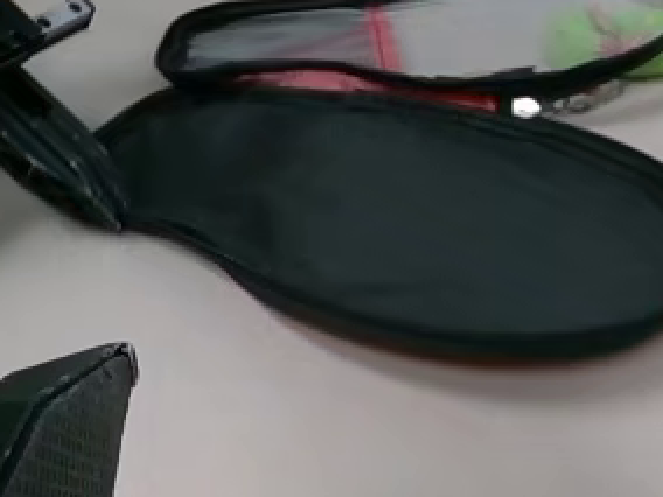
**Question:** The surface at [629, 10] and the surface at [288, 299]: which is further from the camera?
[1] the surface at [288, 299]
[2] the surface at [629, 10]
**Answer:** [2] the surface at [629, 10]

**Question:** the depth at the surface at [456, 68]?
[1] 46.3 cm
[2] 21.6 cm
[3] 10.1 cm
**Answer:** [1] 46.3 cm

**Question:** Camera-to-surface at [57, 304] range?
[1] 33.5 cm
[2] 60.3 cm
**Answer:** [1] 33.5 cm

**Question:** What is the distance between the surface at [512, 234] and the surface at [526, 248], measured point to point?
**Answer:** 1.0 cm.

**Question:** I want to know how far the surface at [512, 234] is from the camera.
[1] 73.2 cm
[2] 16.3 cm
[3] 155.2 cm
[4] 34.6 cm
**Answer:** [4] 34.6 cm

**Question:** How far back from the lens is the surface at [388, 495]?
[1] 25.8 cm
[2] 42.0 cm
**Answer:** [1] 25.8 cm

